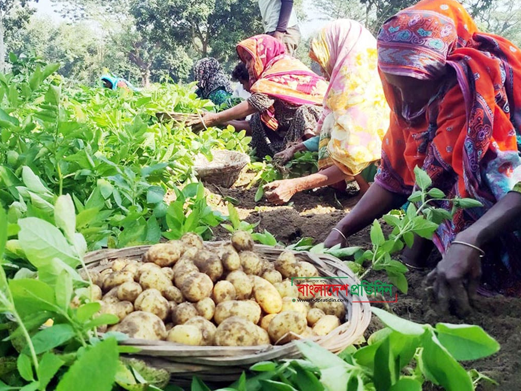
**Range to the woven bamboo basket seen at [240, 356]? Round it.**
1.2 metres from the camera.

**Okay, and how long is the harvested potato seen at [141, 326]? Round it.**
0.1 metres or so.

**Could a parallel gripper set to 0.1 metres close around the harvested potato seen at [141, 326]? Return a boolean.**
True

